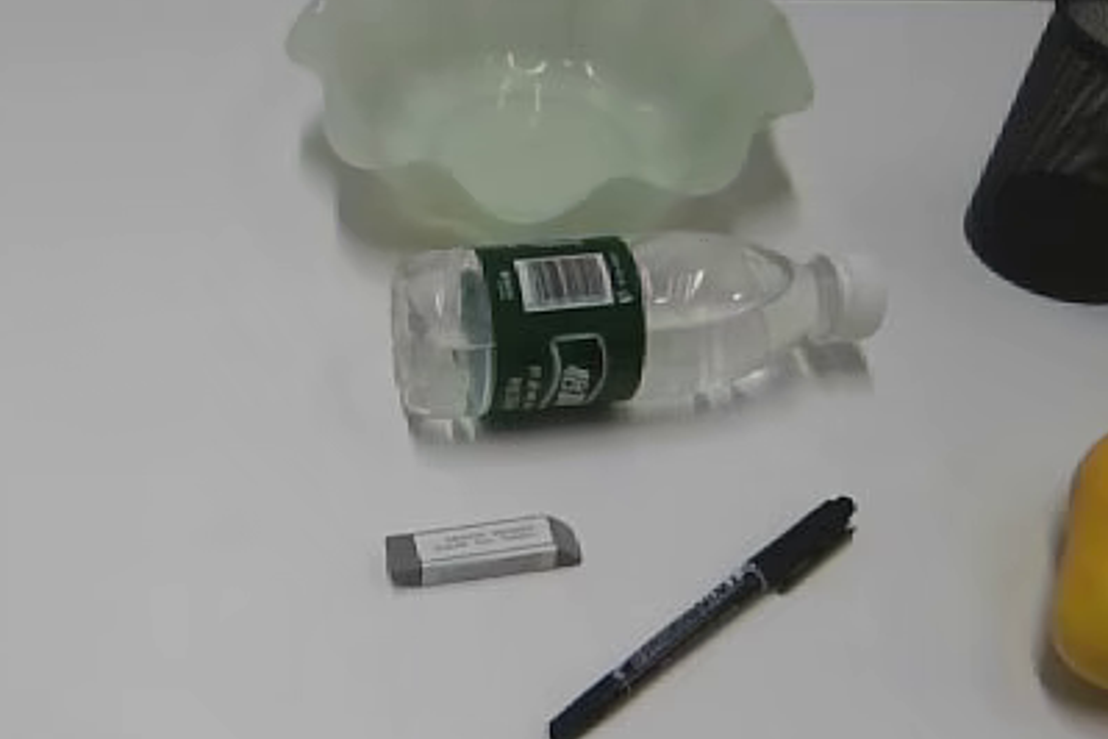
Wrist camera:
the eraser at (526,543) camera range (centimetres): 44.5
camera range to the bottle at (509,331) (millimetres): 456
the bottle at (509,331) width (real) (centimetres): 5.6
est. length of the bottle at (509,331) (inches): 6.9
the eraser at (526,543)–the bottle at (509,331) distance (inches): 2.8
